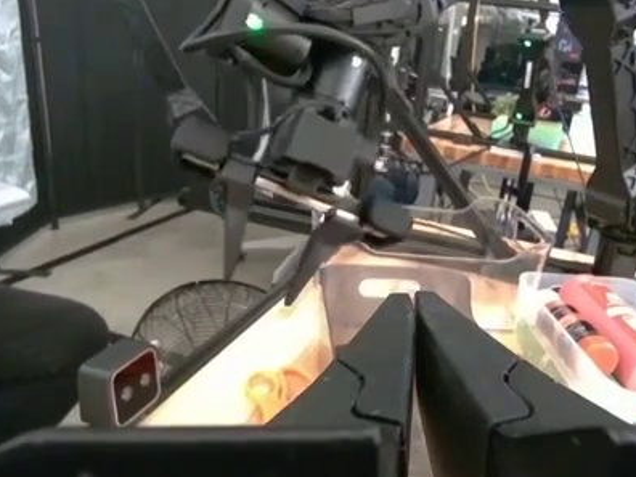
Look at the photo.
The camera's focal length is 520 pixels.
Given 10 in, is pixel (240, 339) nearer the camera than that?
No
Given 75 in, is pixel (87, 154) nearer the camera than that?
No
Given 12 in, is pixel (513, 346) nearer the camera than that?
No
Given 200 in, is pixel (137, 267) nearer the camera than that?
Yes
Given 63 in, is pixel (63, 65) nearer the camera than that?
No
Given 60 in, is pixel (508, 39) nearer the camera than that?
No
